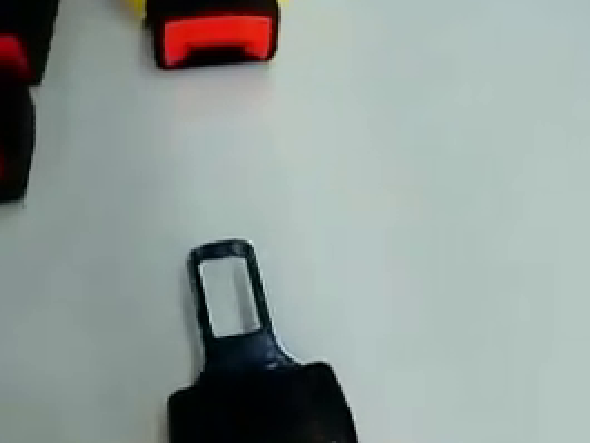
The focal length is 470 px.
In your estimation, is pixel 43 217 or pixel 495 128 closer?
pixel 43 217

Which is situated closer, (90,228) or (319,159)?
(90,228)

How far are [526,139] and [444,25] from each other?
0.08 meters

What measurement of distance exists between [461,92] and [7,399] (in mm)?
232

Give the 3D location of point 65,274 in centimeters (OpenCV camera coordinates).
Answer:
(-7.7, 1.7, 14.5)

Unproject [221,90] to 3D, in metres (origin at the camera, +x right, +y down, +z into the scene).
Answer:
(-0.029, -0.055, 0.189)

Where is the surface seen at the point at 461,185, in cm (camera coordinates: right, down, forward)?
(7.1, -1.6, 19.2)

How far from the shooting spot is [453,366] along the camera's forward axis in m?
0.16

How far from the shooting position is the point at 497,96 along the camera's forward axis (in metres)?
0.22

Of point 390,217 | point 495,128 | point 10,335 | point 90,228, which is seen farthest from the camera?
point 495,128

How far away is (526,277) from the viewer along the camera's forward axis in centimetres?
18.0

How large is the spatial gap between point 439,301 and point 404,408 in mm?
42

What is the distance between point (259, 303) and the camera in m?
0.14

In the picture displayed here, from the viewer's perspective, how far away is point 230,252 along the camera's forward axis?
0.15 m

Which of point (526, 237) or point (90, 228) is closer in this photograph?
point (90, 228)

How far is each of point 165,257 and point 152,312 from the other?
0.02m

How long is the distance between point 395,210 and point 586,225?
0.352 feet

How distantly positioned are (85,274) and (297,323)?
7.3 centimetres

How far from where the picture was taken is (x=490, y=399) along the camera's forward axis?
0.15 meters

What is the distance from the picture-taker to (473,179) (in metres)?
0.20

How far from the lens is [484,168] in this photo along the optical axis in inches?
7.84

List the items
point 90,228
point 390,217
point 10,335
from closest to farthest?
point 10,335 → point 90,228 → point 390,217

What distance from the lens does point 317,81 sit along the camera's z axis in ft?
0.66
